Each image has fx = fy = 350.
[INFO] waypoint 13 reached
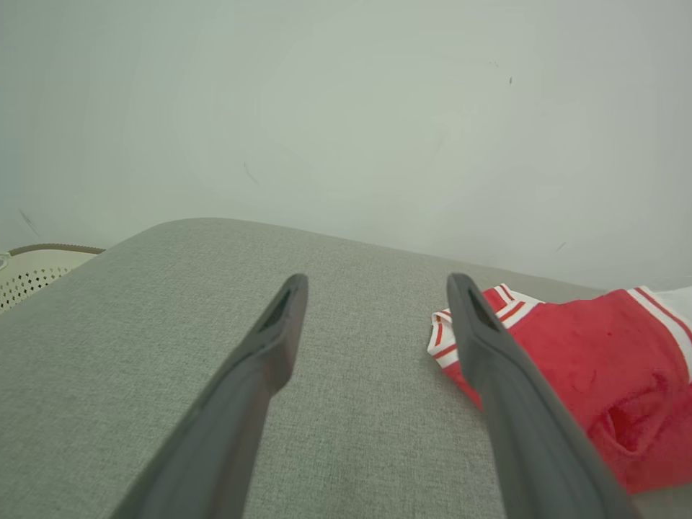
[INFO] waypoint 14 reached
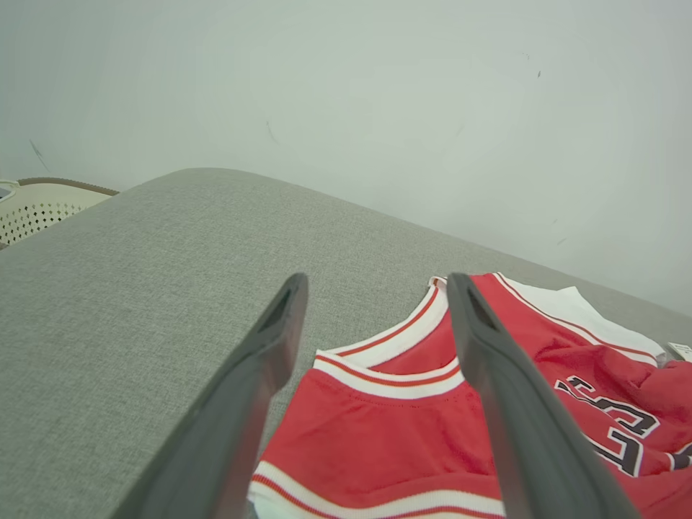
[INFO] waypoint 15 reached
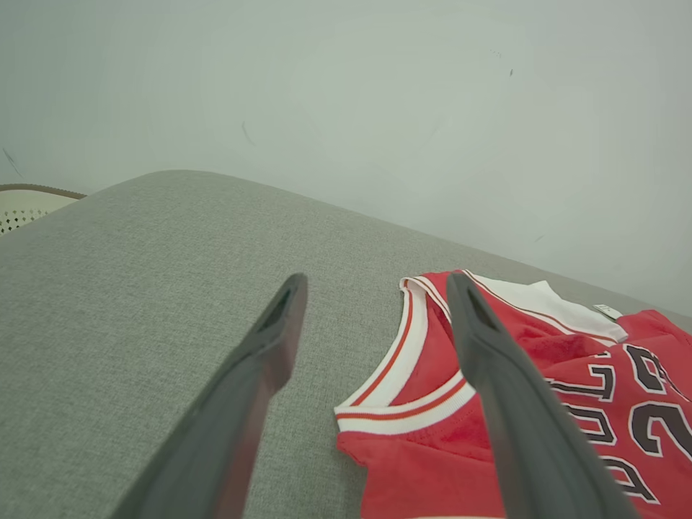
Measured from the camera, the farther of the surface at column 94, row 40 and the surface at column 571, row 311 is the surface at column 94, row 40.
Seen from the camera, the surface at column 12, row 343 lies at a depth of 195 mm.
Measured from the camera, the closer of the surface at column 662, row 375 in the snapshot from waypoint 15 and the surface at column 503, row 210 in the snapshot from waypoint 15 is the surface at column 662, row 375 in the snapshot from waypoint 15.
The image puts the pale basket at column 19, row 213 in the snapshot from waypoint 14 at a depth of 649 mm.
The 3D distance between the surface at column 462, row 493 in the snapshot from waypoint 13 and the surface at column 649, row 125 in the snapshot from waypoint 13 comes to 590 mm.
